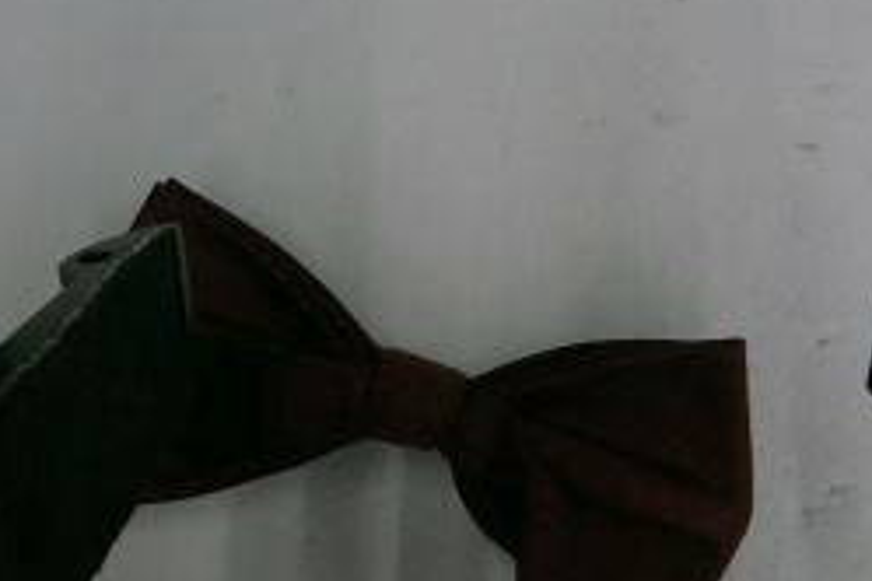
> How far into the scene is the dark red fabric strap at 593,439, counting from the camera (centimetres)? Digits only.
13
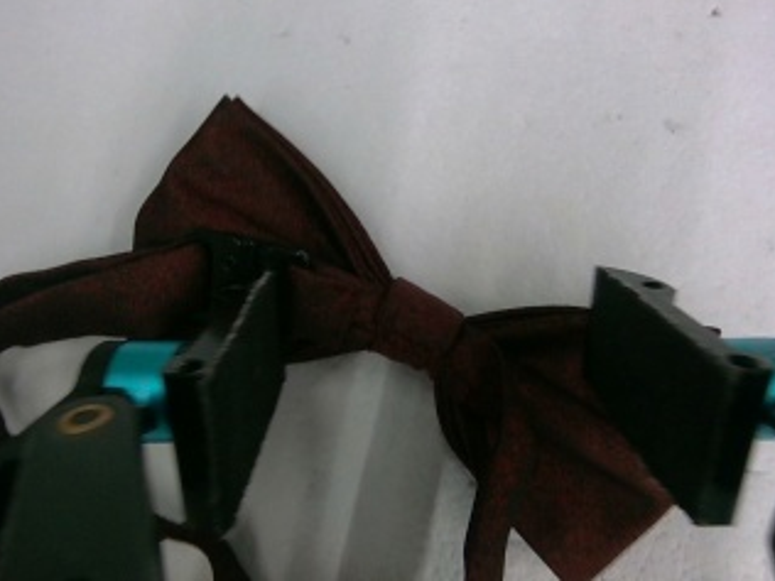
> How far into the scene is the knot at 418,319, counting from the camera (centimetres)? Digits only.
9
